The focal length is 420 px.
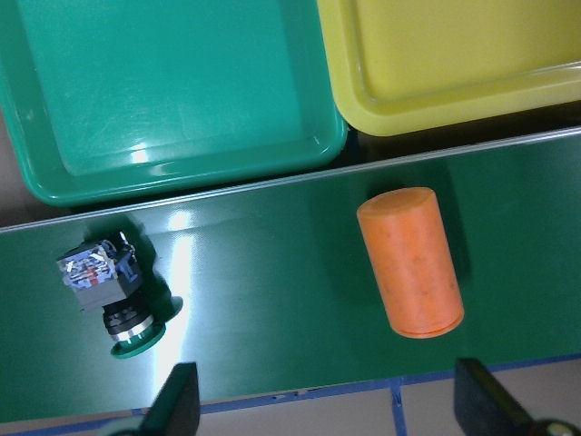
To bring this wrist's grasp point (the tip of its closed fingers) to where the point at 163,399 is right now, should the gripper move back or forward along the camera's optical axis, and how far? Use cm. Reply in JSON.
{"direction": "back", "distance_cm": 4.0}

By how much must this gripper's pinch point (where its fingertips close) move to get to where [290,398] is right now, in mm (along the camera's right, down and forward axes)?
(-14, 110, 232)

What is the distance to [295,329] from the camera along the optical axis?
29.2 centimetres

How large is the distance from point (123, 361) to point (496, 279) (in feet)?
0.87

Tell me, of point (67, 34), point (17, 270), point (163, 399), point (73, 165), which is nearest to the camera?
point (163, 399)

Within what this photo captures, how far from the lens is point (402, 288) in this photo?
23.5 cm

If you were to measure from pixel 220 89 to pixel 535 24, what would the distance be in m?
0.23

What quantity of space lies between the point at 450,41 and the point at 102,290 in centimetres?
29.3

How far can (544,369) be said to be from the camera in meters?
0.37

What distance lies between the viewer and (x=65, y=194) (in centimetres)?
32.6

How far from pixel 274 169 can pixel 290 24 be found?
10.5cm

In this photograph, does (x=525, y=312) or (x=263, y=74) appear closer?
(x=525, y=312)

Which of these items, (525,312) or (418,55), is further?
(418,55)

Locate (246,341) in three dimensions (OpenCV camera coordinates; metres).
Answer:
(-0.032, 0.086, 0.296)

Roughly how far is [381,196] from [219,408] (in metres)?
0.27

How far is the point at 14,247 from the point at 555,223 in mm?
358

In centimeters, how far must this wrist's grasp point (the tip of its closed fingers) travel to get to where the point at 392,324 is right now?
10.5

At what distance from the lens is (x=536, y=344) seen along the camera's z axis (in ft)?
0.93

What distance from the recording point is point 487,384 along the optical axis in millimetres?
123

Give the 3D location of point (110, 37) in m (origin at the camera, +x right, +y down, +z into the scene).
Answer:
(-0.136, -0.135, 0.315)

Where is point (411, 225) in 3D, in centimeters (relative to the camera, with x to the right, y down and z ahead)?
(6.3, 0.4, 22.2)

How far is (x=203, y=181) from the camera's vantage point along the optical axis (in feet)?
1.03

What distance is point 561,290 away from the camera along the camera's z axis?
273 millimetres

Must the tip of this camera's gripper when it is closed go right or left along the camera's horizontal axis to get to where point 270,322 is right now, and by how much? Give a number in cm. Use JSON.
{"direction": "left", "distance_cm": 2.7}

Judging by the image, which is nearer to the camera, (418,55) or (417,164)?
(417,164)

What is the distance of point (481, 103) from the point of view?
28.6 cm

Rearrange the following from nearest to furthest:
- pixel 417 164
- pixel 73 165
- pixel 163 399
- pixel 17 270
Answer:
pixel 163 399 < pixel 417 164 < pixel 17 270 < pixel 73 165
